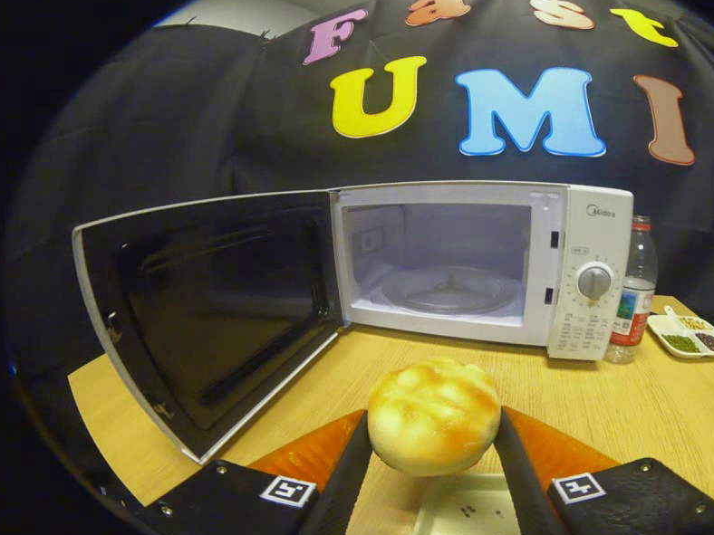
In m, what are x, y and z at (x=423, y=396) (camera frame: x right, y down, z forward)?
(0.026, 0.064, 0.115)

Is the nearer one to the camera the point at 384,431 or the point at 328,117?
the point at 384,431

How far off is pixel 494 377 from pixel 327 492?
0.299 m

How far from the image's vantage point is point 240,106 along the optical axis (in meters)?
0.952

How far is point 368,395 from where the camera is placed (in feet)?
1.023

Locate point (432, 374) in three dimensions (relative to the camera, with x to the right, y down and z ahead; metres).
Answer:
(0.034, 0.057, 0.127)

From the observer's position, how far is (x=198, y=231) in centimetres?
23.7

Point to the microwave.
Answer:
(482,262)

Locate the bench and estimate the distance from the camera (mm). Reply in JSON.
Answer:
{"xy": [662, 412], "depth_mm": 143}

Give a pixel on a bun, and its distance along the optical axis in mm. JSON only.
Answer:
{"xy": [433, 416], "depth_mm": 103}

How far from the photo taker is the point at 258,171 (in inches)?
38.19

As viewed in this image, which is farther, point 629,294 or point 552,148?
point 552,148

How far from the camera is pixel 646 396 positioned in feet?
0.583

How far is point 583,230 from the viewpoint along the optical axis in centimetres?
23.8

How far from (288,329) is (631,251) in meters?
0.436

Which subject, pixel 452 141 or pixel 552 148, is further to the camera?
pixel 452 141

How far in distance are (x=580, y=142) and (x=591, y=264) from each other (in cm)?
44.1

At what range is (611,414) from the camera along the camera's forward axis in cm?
17.9

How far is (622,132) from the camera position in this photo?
0.388 m

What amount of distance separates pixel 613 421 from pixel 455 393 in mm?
236
